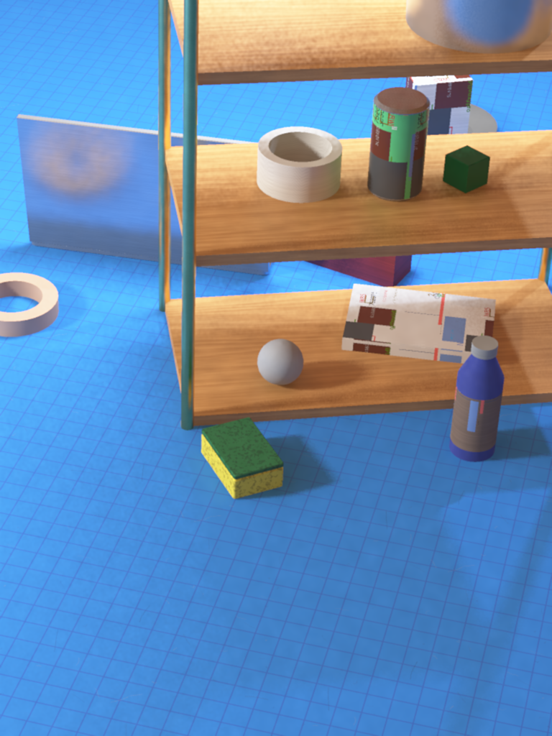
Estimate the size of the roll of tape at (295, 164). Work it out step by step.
Physical size ≈ 9.9 cm
Edge pixels: (257, 163), (340, 166)
Size in pixels = sqrt((340 - 257)^2 + (166 - 163)^2) = 83 px
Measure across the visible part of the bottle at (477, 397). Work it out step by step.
Physical size ≈ 5.3 cm
Edge pixels: (455, 395), (501, 401)
Size in pixels = sqrt((501 - 455)^2 + (401 - 395)^2) = 46 px
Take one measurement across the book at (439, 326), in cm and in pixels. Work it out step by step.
Physical size ≈ 18.6 cm
Edge pixels: (347, 316), (492, 332)
Size in pixels = sqrt((492 - 347)^2 + (332 - 316)^2) = 146 px
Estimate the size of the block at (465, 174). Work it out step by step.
Physical size ≈ 5.9 cm
Edge pixels: (464, 192), (468, 146)
Size in pixels = sqrt((468 - 464)^2 + (192 - 146)^2) = 46 px
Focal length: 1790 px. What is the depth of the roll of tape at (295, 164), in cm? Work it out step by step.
Distance = focal length * physical size / size in pixels = 1790 * 9.9 / 83 = 213.5 cm
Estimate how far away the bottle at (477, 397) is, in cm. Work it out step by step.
Distance = focal length * physical size / size in pixels = 1790 * 5.3 / 46 = 206.2 cm
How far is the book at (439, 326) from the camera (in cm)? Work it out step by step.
Distance = focal length * physical size / size in pixels = 1790 * 18.6 / 146 = 228.0 cm
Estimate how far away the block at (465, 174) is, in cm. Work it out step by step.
Distance = focal length * physical size / size in pixels = 1790 * 5.9 / 46 = 229.6 cm
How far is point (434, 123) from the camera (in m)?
2.606
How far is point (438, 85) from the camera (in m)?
2.570
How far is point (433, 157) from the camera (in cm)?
223.0
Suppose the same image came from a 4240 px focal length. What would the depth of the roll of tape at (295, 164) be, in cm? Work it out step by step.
Distance = focal length * physical size / size in pixels = 4240 * 9.9 / 83 = 505.7 cm
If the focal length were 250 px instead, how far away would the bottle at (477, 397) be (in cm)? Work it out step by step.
Distance = focal length * physical size / size in pixels = 250 * 5.3 / 46 = 28.8 cm
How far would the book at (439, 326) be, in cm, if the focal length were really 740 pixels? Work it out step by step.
Distance = focal length * physical size / size in pixels = 740 * 18.6 / 146 = 94.3 cm
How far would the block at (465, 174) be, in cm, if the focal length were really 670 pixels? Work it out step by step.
Distance = focal length * physical size / size in pixels = 670 * 5.9 / 46 = 85.9 cm
